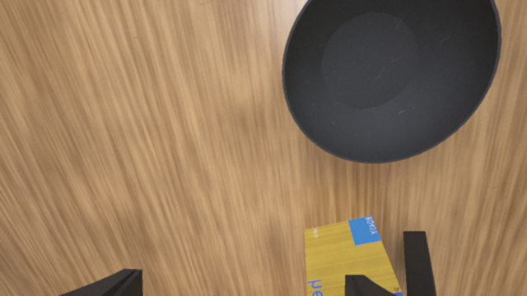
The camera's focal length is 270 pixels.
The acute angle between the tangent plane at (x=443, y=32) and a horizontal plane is 41°.
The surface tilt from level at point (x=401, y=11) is 33°.
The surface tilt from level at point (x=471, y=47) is 63°.
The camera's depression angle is 65°.
